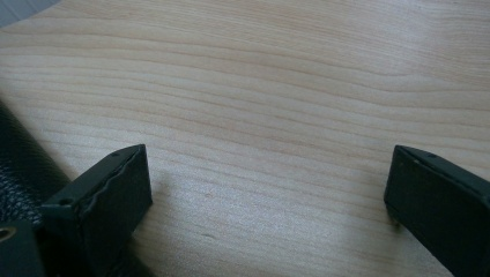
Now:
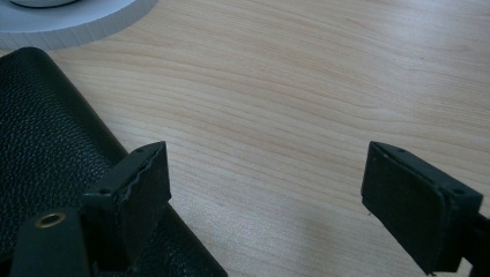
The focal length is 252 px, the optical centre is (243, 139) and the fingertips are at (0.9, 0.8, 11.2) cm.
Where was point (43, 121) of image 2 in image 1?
out of view
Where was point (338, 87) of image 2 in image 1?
[351, 51]
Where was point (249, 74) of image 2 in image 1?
[231, 46]
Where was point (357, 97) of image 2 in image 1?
[378, 63]
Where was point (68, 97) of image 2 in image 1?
out of view
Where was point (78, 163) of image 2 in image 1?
out of view
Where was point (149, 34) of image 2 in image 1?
[95, 4]
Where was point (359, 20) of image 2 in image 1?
out of view
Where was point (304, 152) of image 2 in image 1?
[316, 147]
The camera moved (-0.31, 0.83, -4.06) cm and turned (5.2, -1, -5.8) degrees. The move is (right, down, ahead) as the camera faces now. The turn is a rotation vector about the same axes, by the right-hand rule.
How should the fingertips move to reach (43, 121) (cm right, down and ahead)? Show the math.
Match in image 1: out of view, so can't triangulate
Estimated depth ≈ 13.1 cm
Right of the camera ≈ -10.6 cm
Down from the camera ≈ -0.9 cm
Offset = (right, down, depth) - fingertips = (-10.6, -0.9, 13.1) - (0.9, 0.8, 11.2) = (-11.5, -1.7, 1.9) cm
If I closed now, would that point be between the fingertips? no
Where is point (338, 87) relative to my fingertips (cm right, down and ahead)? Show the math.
Match in image 1: (351, 51)
Lens distortion: small
With the camera's turn undone = (351, 51) rotated by (-5.2, 1, 5.8) degrees = (361, 87)
Shift in x = 361 - 338 = 23 px
Pixels from centre = 361 - 243 = 118 px
Depth = (focal length · move right - pixels from centre · move ahead) / shift = (252 · (-0.31) - 118 · (-4.06)) / 23 = (-78.12 - (-479.08)) / 23 = 400.96 / 23 = 17.4 cm
Right of the camera = (x - centre x) · depth / focal length = (338 - 243) · 17.4 / 252 = 6.6 cm
Down from the camera = (y - centre y) · depth / focal length = (87 - 139) · 17.4 / 252 = -3.6 cm
Offset = (right, down, depth) - fingertips = (6.6, -3.6, 17.4) - (0.9, 0.8, 11.2) = (5.7, -4.4, 6.2) cm
If I closed now, would that point be between the fingertips? no
